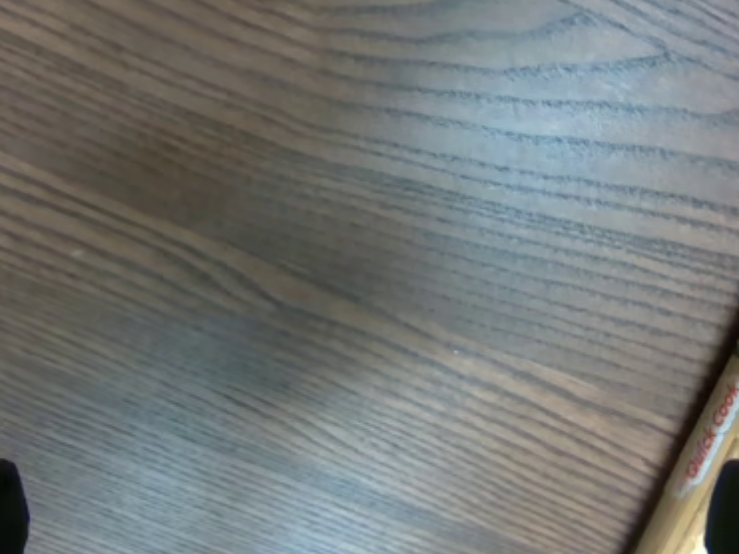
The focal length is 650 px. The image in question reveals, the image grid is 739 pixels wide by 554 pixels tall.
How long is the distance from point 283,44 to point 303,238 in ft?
0.221

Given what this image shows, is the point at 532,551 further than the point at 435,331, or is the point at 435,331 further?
the point at 532,551

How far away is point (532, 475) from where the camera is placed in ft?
0.852

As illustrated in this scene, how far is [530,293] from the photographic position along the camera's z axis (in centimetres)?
24.2

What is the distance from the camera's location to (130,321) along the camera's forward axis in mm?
242

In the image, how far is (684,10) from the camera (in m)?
0.219

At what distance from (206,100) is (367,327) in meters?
0.100

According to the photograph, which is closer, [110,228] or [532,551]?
[110,228]

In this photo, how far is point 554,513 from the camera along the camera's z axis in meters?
0.264

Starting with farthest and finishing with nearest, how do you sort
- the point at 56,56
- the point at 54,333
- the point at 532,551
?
the point at 532,551
the point at 54,333
the point at 56,56

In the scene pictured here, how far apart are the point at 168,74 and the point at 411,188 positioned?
9.4cm

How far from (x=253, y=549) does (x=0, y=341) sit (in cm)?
12.9

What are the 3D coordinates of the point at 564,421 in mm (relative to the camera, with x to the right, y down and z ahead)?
(76, 56, 254)

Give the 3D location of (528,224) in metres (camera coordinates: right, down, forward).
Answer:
(0.058, -0.019, 0.236)

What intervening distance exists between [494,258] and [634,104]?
72 millimetres

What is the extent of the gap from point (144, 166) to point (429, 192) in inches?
4.02

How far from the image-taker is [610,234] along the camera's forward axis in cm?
23.7

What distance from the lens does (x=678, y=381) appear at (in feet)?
0.823

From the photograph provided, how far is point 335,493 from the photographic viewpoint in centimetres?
26.0

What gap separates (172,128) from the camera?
226mm

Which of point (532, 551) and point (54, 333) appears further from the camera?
point (532, 551)

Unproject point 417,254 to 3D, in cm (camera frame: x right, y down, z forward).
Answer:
(1.7, -0.8, 23.8)

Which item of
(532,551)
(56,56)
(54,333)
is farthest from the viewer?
(532,551)
